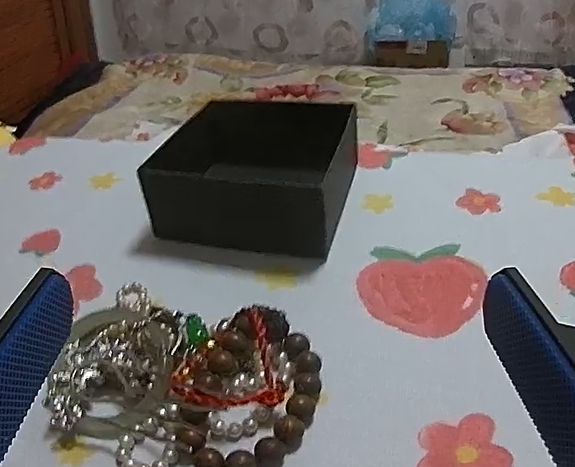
In this photo, of the spot at pixel (x=284, y=4) and the spot at pixel (x=215, y=92), the more distant one is the spot at pixel (x=284, y=4).
The depth at the spot at pixel (x=437, y=203) is 37.0 centimetres.
In this image, the depth of the spot at pixel (x=392, y=169) is roughly 41.7 centimetres.
From where the picture was taken, the spot at pixel (x=165, y=289) is about 31.9 centimetres away.
The spot at pixel (x=392, y=169) and the spot at pixel (x=284, y=4) sit about 189.6 centimetres from each other.
Between the spot at pixel (x=359, y=380) and the spot at pixel (x=354, y=186), the lens is nearest to the spot at pixel (x=359, y=380).
